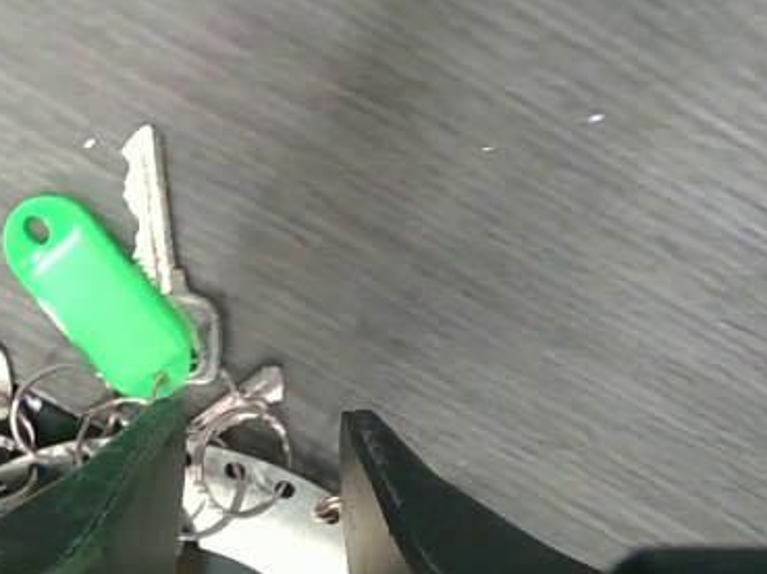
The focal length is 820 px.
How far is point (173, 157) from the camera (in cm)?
15.6
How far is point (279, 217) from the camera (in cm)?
15.7
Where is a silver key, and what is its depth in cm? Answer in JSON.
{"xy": [144, 184], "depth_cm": 15.7}
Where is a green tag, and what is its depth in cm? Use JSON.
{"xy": [61, 256], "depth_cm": 16.3}
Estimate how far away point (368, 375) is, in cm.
16.7
